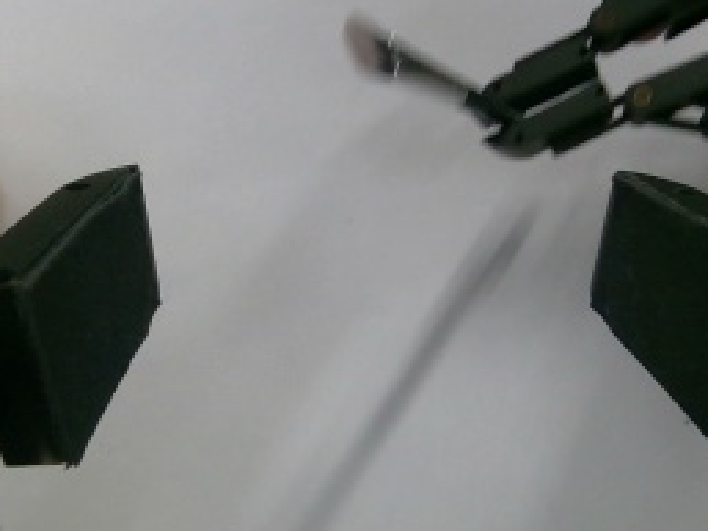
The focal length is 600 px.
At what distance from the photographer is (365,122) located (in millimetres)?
289

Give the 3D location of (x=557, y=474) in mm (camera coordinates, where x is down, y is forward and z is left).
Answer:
(75, 215, -73)

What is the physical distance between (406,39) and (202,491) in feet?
0.814

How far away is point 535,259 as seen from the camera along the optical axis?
262mm

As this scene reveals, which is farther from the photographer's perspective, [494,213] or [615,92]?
[615,92]

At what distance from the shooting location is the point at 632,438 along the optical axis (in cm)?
22.6

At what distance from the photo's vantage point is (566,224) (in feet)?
0.903

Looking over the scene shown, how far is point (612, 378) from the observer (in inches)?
9.39

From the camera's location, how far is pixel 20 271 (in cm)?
7.1

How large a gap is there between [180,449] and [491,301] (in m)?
0.134

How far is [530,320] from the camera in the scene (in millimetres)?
246

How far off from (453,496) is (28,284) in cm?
17.3

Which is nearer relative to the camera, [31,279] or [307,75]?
[31,279]

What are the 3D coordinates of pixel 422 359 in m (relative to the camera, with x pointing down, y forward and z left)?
(0.036, 0.231, -0.026)

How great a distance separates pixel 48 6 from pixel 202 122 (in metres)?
0.110

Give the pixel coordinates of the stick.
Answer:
[406, 59]

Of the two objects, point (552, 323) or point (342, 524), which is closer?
point (342, 524)

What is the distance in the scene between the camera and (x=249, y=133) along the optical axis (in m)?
0.275
